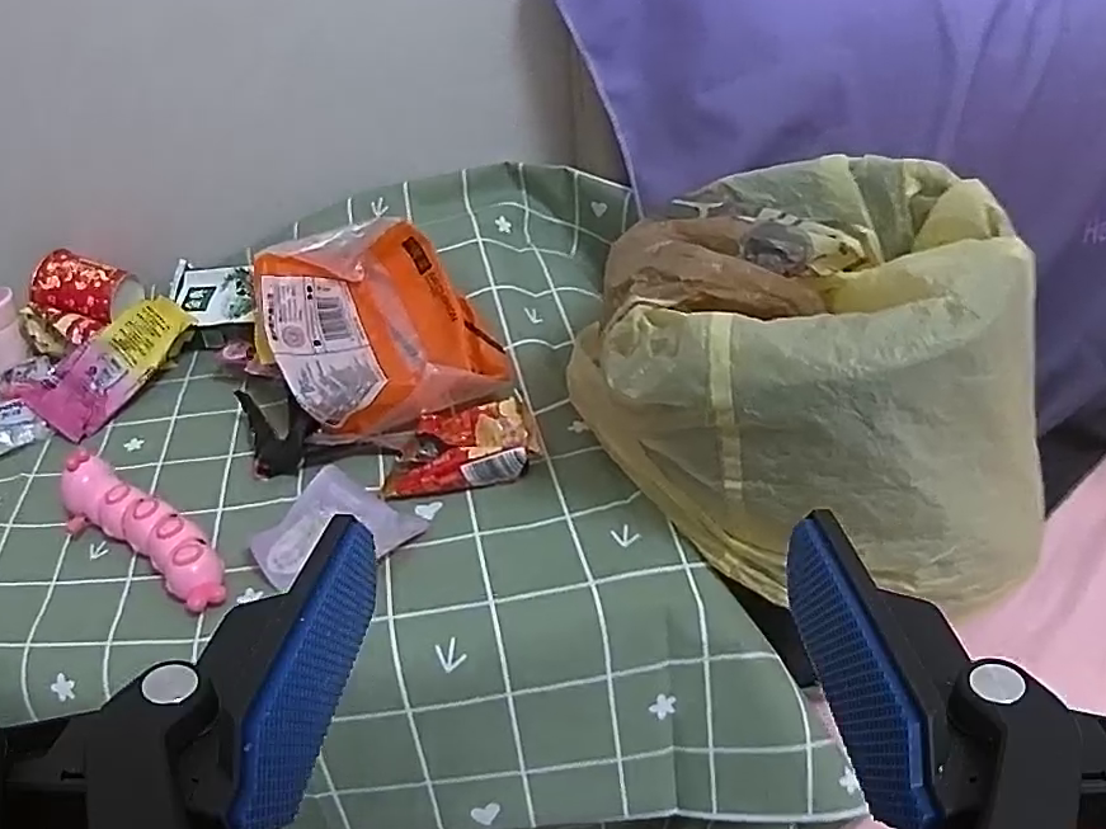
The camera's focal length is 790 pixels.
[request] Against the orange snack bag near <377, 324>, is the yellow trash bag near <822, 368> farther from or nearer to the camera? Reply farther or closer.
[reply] closer
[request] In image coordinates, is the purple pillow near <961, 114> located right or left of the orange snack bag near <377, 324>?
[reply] right
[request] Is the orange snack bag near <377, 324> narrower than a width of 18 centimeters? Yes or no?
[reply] yes
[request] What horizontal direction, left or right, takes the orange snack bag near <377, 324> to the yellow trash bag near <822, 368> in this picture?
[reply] right
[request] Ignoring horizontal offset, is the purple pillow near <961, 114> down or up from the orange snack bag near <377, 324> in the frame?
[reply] up
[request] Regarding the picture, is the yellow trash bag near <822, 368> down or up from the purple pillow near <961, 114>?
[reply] down
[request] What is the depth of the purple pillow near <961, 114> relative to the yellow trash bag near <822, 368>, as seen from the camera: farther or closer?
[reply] farther
